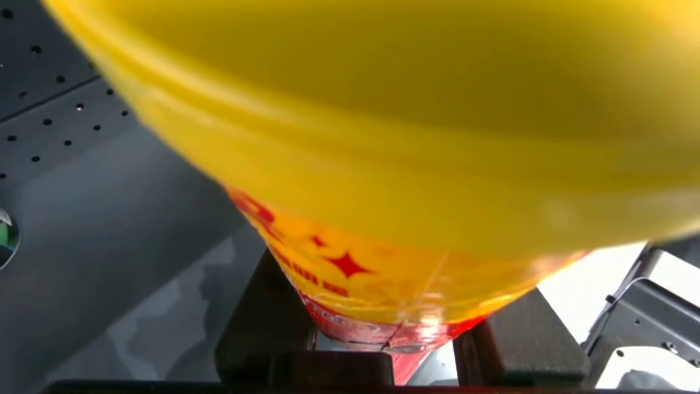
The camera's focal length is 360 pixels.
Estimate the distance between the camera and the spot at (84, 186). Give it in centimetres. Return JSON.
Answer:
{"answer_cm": 27.6}
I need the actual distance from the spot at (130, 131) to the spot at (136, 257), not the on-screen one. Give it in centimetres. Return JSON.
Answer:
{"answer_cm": 12.0}
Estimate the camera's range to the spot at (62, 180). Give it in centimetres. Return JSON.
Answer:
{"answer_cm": 27.6}
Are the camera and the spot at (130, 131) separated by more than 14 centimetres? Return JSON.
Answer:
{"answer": true}
